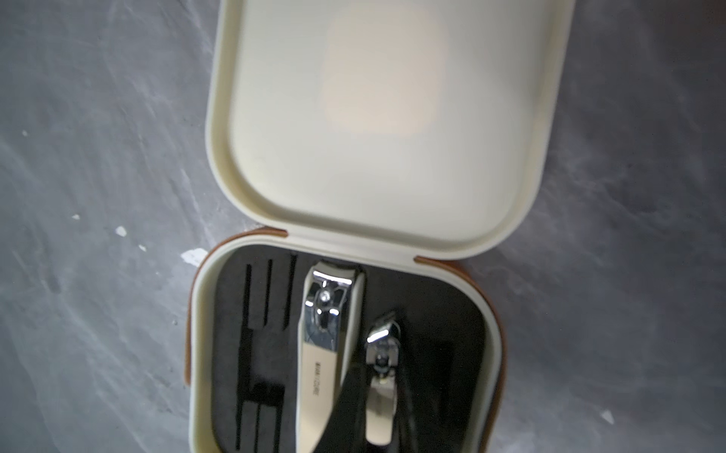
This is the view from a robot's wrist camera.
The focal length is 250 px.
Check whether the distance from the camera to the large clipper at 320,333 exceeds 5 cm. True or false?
True.
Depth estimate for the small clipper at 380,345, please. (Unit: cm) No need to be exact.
9 cm.
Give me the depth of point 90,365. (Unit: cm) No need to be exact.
12 cm.
